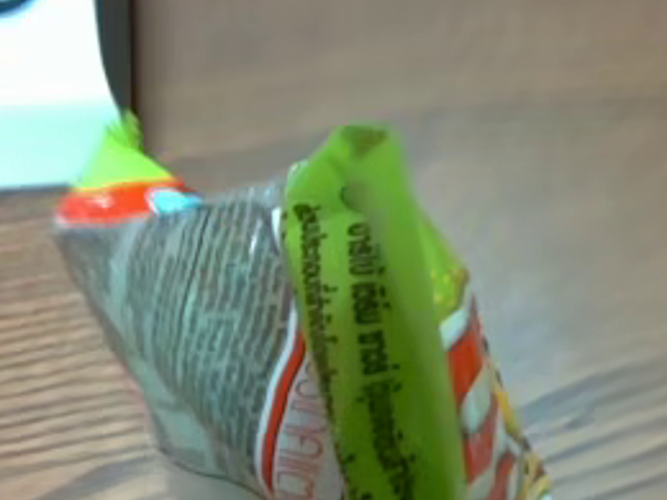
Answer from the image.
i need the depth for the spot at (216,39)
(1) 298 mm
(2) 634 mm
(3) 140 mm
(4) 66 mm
(1) 298 mm
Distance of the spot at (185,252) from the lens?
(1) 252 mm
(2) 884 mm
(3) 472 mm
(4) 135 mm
(4) 135 mm
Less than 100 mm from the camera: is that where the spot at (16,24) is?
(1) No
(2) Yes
(1) No
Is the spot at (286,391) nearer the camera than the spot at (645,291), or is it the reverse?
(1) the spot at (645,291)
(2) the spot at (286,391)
(2) the spot at (286,391)
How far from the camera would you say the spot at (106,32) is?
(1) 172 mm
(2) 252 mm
(2) 252 mm
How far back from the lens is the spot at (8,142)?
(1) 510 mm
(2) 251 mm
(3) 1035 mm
(2) 251 mm
